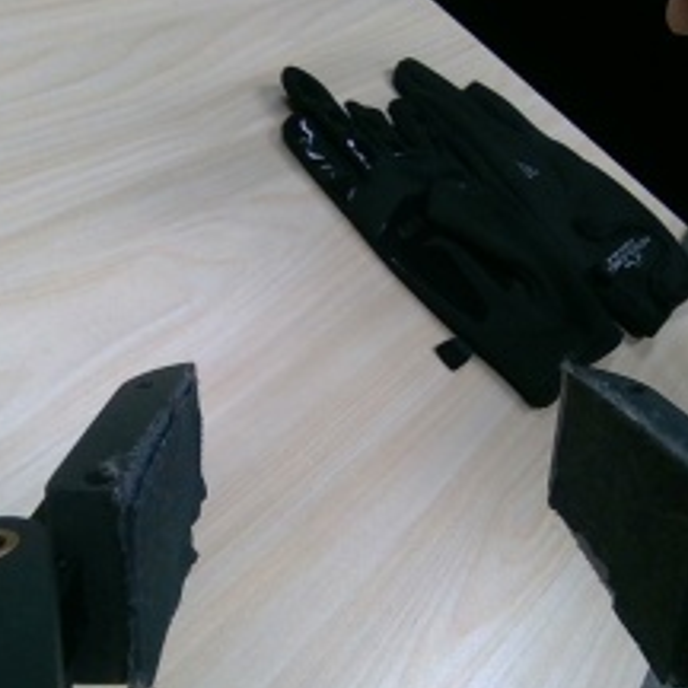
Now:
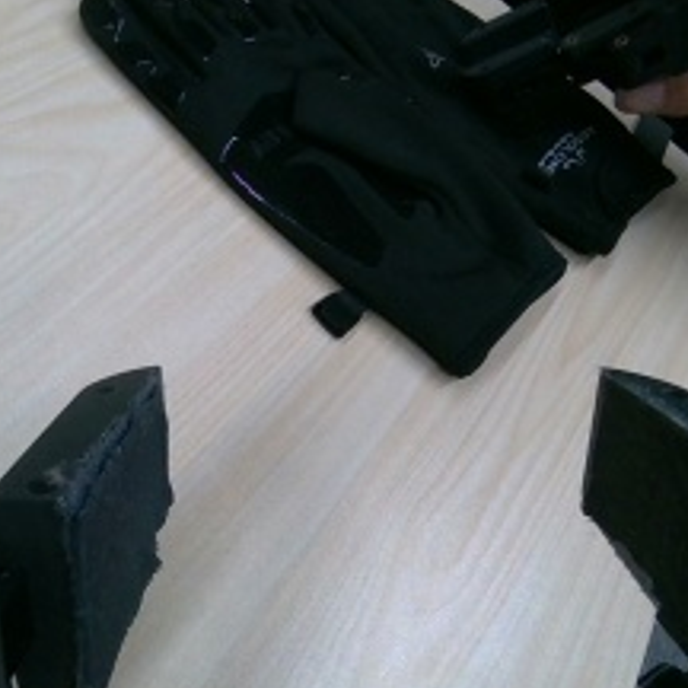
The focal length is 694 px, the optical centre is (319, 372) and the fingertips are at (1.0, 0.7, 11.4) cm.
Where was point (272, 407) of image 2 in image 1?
[402, 416]
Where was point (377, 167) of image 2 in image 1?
[484, 252]
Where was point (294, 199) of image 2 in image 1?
[425, 269]
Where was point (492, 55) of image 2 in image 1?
[573, 175]
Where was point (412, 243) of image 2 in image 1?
[507, 308]
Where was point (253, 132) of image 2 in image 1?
[399, 220]
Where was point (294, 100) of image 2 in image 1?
[427, 200]
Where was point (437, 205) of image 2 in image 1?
[527, 282]
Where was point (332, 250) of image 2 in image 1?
[451, 308]
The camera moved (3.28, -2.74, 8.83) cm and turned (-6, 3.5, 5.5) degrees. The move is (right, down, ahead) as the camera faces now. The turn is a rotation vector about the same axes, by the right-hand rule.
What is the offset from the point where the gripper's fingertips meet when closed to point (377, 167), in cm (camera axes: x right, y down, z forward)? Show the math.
Same point in image 1: (484, 252)
Lens distortion: small
With the camera's turn undone = (484, 252) rotated by (6, -3.5, -5.5) degrees = (428, 164)
Disparity in x = 428 - 377 = 51 px
Pixels from centre = 428 - 319 = 109 px
Depth = (focal length × move right - pixels from centre × move ahead) / disparity = (694 × 3.28 - 109 × 8.83) / 51 = (2276.32 - 962.47) / 51 = 1313.85 / 51 = 25.8 cm
Right of the camera = (x - centre x) × depth / focal length = (377 - 319) × 25.8 / 694 = 2.2 cm
Down from the camera = (y - centre y) × depth / focal length = (167 - 372) × 25.8 / 694 = -7.6 cm
Offset = (right, down, depth) - fingertips = (2.2, -7.6, 25.8) - (1.0, 0.7, 11.4) = (1.2, -8.3, 14.4) cm
Between the fingers? no
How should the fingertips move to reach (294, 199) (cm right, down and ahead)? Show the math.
Same point in image 1: (425, 269)
Lens distortion: small
With the camera's turn undone = (425, 269) rotated by (6, -3.5, -5.5) degrees = (370, 186)
Disparity in x = 370 - 294 = 76 px
Pixels from centre = 370 - 319 = 51 px
Depth = (focal length × move right - pixels from centre × move ahead) / disparity = (694 × 3.28 - 51 × 8.83) / 76 = (2276.32 - 450.33) / 76 = 1825.99 / 76 = 24.0 cm
Right of the camera = (x - centre x) × depth / focal length = (294 - 319) × 24.0 / 694 = -0.9 cm
Down from the camera = (y - centre y) × depth / focal length = (199 - 372) × 24.0 / 694 = -6.0 cm
Offset = (right, down, depth) - fingertips = (-0.9, -6.0, 24.0) - (1.0, 0.7, 11.4) = (-1.9, -6.7, 12.6) cm
Between the fingers? no
